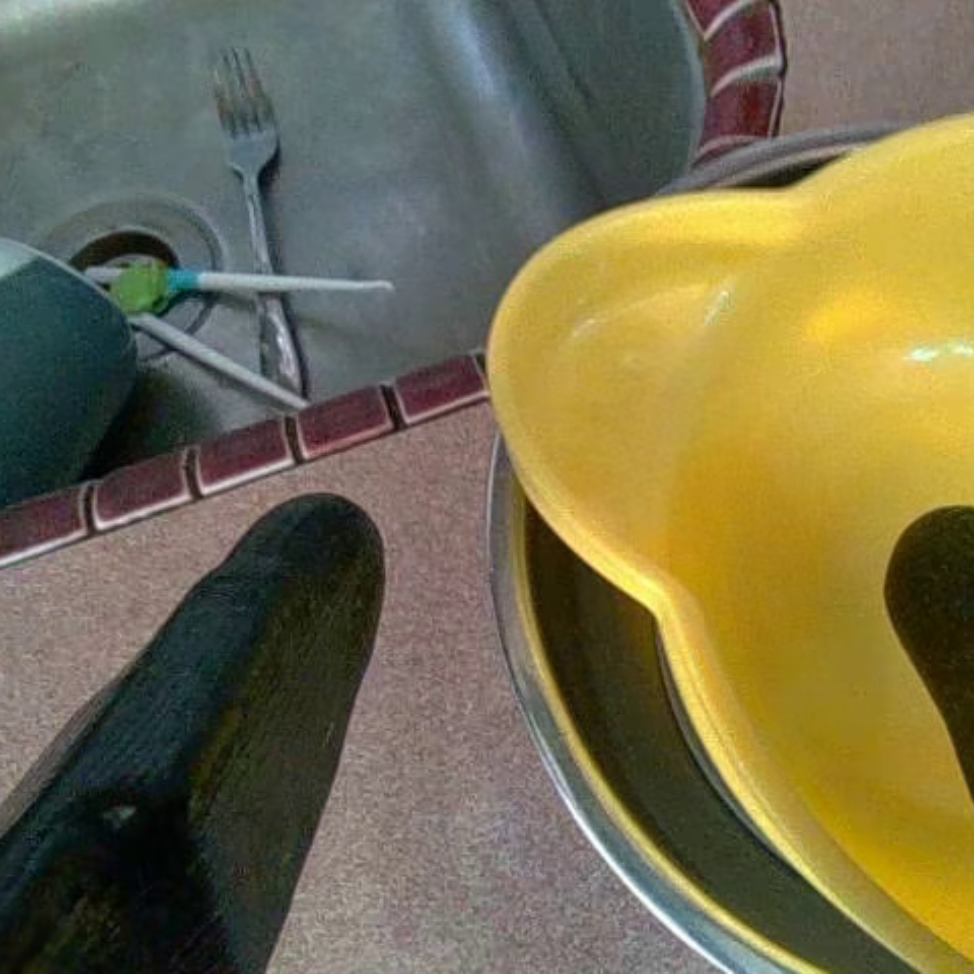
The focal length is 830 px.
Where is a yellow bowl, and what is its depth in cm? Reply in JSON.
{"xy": [747, 380], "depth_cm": 13.1}
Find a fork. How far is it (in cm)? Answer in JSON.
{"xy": [246, 116], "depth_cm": 36.7}
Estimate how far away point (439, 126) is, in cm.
36.5
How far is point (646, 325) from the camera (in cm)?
12.5
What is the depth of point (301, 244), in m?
0.355
